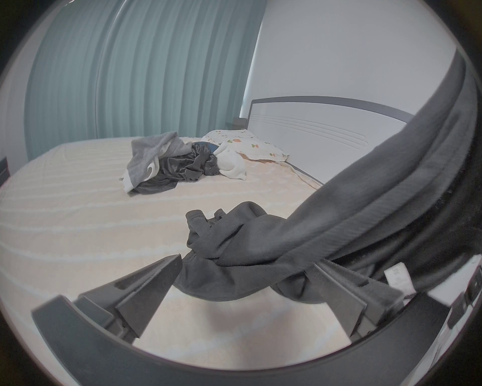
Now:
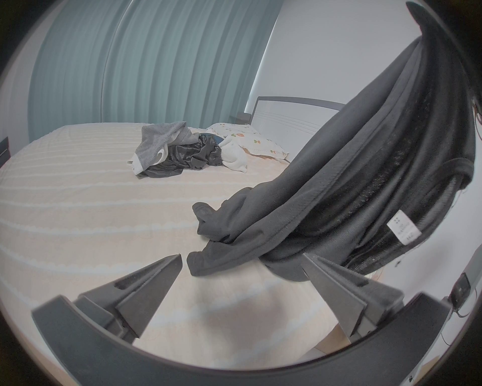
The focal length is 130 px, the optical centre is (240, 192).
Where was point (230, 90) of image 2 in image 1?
[223, 96]
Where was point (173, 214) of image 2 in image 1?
[165, 236]
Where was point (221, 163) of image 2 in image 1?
[218, 173]
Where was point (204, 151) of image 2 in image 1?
[198, 161]
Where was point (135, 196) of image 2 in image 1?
[126, 217]
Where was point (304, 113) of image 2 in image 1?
[301, 112]
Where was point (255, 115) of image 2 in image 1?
[251, 119]
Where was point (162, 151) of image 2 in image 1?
[152, 166]
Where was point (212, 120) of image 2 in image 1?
[208, 127]
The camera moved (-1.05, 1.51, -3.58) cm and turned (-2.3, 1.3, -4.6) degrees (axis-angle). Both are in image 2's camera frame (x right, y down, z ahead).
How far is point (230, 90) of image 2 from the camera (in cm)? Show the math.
Same point in image 1: (223, 96)
Lens distortion: too large to triangulate
Estimated depth ≈ 132.0 cm
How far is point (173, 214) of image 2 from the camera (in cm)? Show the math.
Same point in image 1: (165, 236)
Lens distortion: too large to triangulate
Estimated depth ≈ 25.4 cm
